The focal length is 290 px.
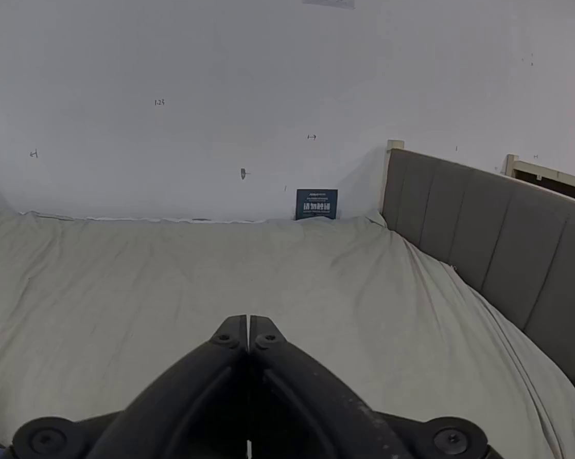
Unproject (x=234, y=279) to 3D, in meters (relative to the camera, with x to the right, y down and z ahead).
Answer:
(-0.128, 0.126, 0.709)

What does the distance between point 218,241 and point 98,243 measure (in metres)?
0.40

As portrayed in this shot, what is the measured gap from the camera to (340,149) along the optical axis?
1.17 metres

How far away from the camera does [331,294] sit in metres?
0.67

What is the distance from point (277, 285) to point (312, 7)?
1046mm

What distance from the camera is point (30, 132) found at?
912 mm

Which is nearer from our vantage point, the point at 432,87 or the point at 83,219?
the point at 83,219

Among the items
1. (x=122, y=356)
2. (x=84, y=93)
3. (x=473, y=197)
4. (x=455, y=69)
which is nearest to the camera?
(x=122, y=356)

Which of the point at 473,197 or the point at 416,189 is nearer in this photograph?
the point at 473,197

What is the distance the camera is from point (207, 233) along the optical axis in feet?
3.23

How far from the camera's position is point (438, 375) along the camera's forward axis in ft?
1.40

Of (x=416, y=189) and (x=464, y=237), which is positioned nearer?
(x=464, y=237)

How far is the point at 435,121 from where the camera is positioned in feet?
3.90

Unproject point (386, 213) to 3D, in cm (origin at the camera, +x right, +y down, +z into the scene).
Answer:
(39.2, -5.8, 111.6)

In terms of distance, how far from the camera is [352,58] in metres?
1.04

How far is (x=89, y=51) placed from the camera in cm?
84.5

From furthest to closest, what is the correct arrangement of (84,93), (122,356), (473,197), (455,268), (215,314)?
(84,93) → (455,268) → (473,197) → (215,314) → (122,356)

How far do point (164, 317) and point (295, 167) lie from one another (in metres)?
0.81

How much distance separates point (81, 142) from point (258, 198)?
0.80 metres

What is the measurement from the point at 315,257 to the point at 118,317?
1.780ft

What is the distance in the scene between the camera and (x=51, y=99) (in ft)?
2.89

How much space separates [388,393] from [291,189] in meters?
0.91

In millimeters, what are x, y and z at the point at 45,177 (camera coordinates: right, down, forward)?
(-1087, -206, 998)
